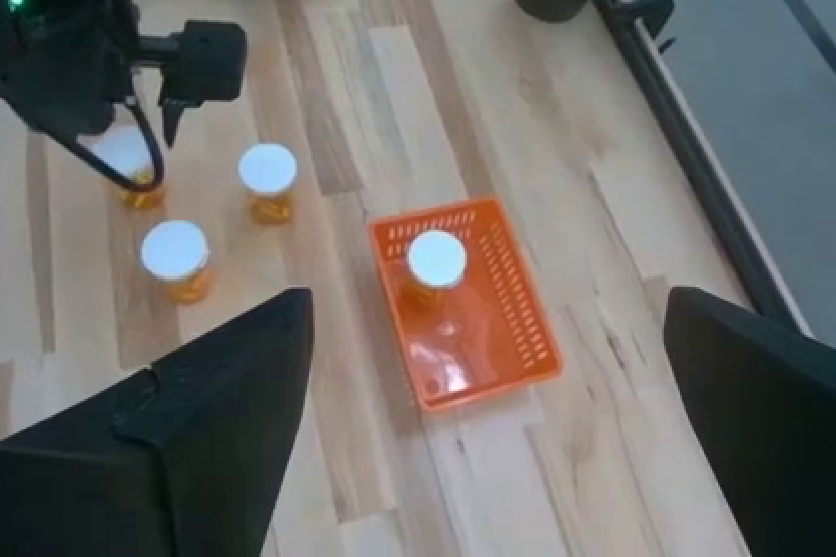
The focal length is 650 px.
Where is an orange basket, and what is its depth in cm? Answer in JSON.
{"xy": [478, 339], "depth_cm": 53.6}
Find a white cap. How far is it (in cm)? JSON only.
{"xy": [438, 255], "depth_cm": 49.3}
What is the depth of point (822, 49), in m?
2.086
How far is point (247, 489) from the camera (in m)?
0.080
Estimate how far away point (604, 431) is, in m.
0.519
